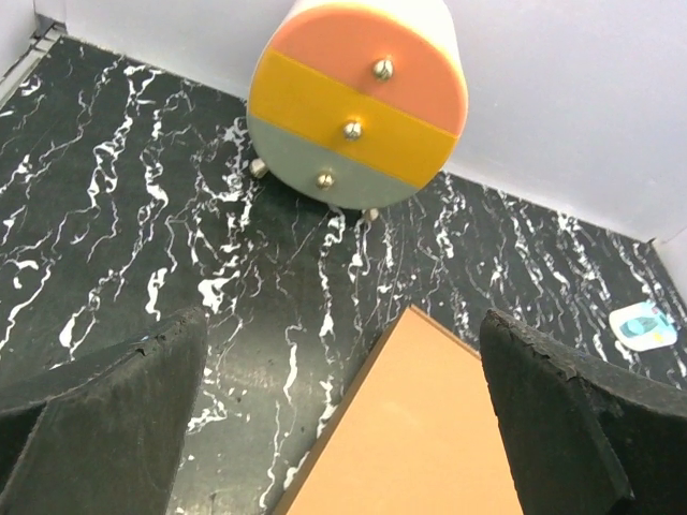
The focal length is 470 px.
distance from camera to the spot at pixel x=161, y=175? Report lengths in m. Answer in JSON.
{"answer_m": 0.536}
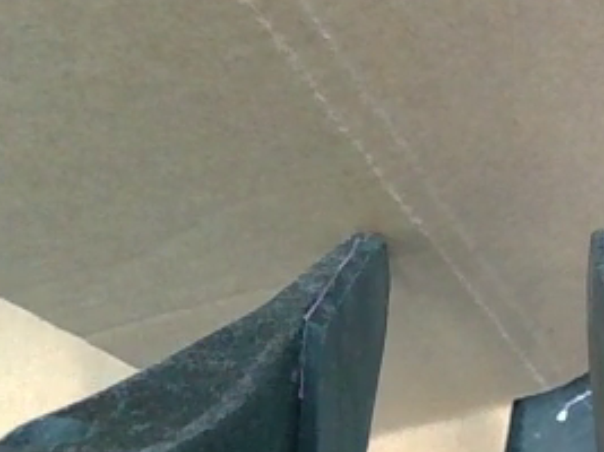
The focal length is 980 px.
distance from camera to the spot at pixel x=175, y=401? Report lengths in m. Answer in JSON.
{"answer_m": 0.087}
